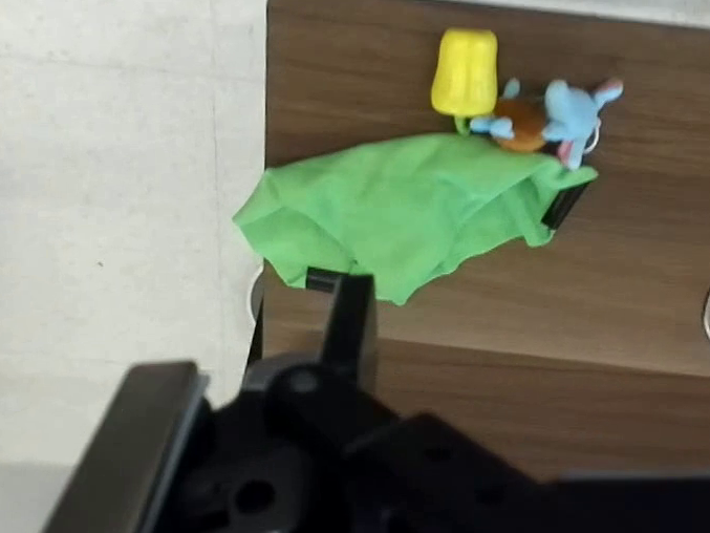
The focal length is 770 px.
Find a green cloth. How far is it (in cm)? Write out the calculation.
Location: (385, 209)
Opposite edges: (261, 255), (592, 169)
Size in the image = sqrt((592 - 261)^2 + (255 - 169)^2) = 342 px
Physical size ≈ 26.7 cm
Depth = focal length * physical size / size in the image = 770 * 26.7 / 342 = 60.1 cm
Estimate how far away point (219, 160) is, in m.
1.347
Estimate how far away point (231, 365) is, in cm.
153.9
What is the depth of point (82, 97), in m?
1.302
